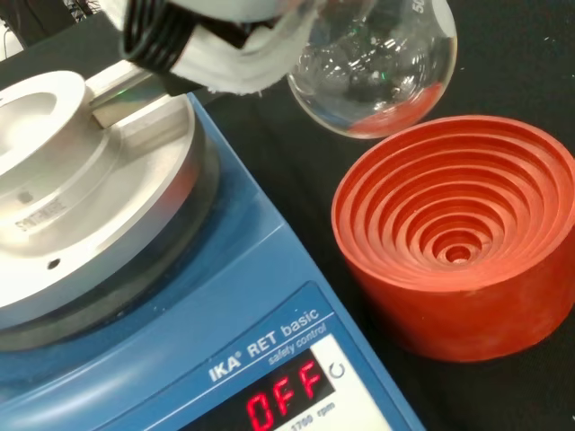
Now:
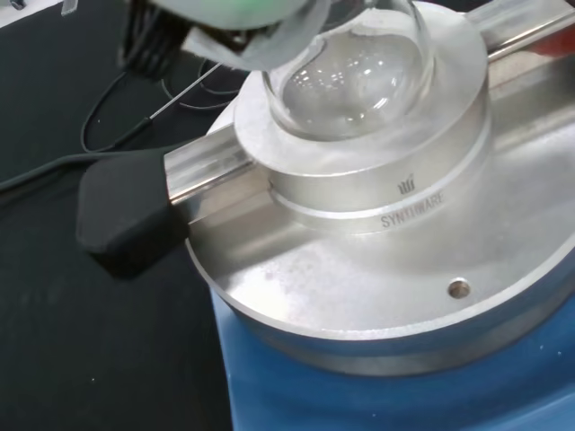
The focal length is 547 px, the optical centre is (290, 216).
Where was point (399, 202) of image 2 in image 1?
[24, 209]
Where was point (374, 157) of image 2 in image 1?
out of view
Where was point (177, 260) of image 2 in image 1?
out of view
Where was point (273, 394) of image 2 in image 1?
out of view
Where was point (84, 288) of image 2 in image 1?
out of view
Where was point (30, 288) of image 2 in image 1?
out of view
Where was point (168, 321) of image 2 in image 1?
out of view
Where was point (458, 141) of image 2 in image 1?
[59, 159]
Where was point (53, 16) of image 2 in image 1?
out of view
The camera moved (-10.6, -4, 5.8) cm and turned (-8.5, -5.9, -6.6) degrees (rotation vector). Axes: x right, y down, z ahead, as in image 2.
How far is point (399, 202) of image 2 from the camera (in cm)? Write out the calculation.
In image 1: (24, 209)
Lens distortion: small
Corrected for the turn = (24, 209) rotated by (8.5, 5.9, 6.6) degrees = (94, 102)
Parallax in x = 94 − 399 = -305 px
Pixels from centre = 94 − 290 = -196 px
Depth = (focal length × move right − pixels from centre × move ahead) ÷ parallax = (547 × (-10.6) − (-196) × 5.8) ÷ (-305) = (-5798.2 − (-1136.8)) ÷ (-305) = -4661.4 ÷ (-305) = 15.3 cm
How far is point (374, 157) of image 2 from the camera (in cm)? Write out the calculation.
In image 1: out of view, so can't triangulate
Depth by eye ≈ 14.6 cm
